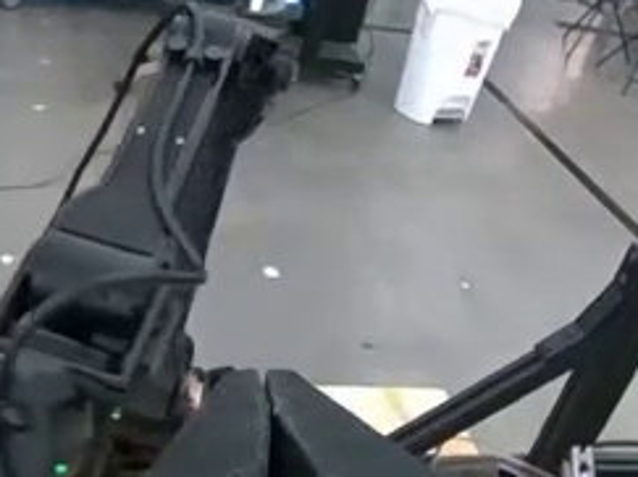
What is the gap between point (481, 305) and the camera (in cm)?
276.2

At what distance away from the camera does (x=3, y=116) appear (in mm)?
3086

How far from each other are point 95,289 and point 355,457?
341mm

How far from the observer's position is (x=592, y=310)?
0.682 meters

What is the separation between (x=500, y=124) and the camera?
4.180m

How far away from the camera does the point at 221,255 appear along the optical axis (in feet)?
8.641

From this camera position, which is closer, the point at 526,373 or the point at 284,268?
the point at 526,373

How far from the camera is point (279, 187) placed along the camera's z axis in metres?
3.129

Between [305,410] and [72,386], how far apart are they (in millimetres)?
307

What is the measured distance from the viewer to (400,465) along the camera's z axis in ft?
0.258

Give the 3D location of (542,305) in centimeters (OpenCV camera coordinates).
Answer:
(69.9, 21.8, 285.4)

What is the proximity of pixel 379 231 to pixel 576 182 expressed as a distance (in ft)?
3.971

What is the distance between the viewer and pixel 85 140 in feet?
10.107

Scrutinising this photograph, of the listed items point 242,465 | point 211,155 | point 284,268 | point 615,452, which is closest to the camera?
point 242,465

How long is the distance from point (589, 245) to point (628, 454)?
8.249ft

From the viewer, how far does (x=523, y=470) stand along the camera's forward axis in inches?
29.81

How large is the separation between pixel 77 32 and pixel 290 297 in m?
2.167

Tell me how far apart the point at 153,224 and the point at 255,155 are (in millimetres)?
2886

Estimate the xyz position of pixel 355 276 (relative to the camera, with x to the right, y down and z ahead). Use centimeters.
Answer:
(10.4, 12.1, 271.7)

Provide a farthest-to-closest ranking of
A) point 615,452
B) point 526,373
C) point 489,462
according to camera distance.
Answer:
point 615,452 > point 489,462 > point 526,373

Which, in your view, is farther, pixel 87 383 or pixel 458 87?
pixel 458 87

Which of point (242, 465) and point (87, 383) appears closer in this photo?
point (242, 465)

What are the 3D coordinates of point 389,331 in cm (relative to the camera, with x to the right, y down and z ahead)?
(19.4, 27.1, 250.8)
